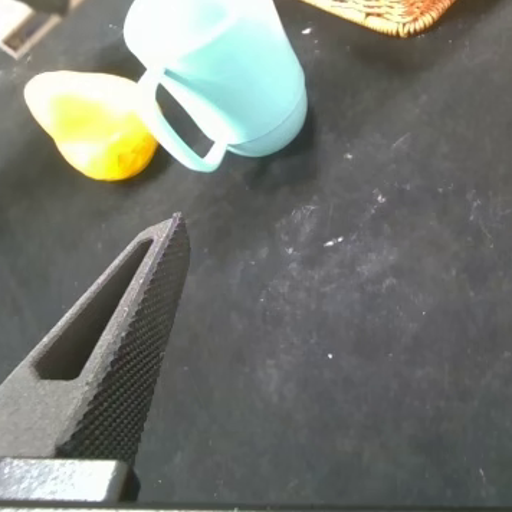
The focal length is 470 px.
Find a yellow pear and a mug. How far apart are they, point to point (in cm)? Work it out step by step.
Yellow pear: pixel (82, 104), depth ≈ 29.3 cm
Mug: pixel (206, 39), depth ≈ 22.3 cm
Offset across the image ≈ 9.6 cm
Depth offset = 29.3 − 22.3 = 7.0 cm
Straight-line distance = √(offset across the image² + depth offset²) = √(9.6² + 7.0²) = 11.9 cm
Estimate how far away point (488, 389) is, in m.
0.21
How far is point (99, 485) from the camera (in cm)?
6.2
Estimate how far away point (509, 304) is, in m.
0.22
